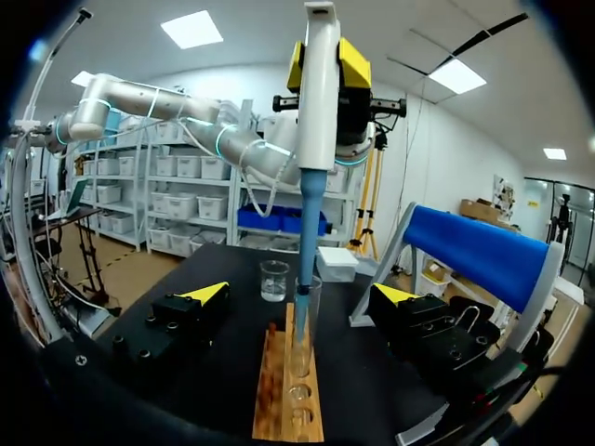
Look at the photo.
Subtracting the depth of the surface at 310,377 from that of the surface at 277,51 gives 1.58 metres.
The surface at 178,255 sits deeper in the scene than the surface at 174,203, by 0.34 metres.
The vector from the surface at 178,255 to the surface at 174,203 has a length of 0.73 metres.
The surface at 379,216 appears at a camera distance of 2.43 metres.
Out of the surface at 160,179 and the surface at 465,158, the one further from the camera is the surface at 465,158.
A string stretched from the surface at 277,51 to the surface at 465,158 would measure 3.29 metres.
